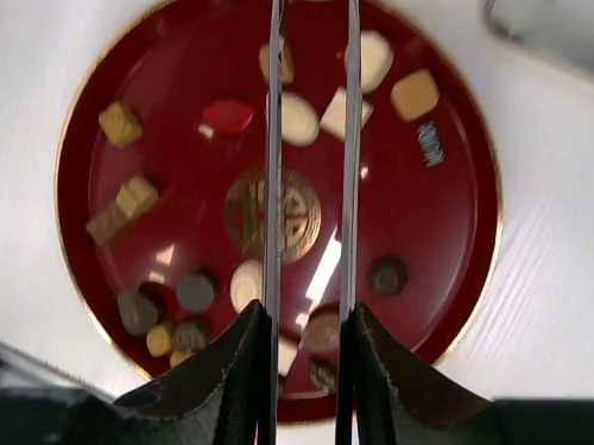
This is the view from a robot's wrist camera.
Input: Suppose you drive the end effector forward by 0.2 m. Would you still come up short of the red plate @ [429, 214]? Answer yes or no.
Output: no
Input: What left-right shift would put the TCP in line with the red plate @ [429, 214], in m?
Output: 0.078 m to the right
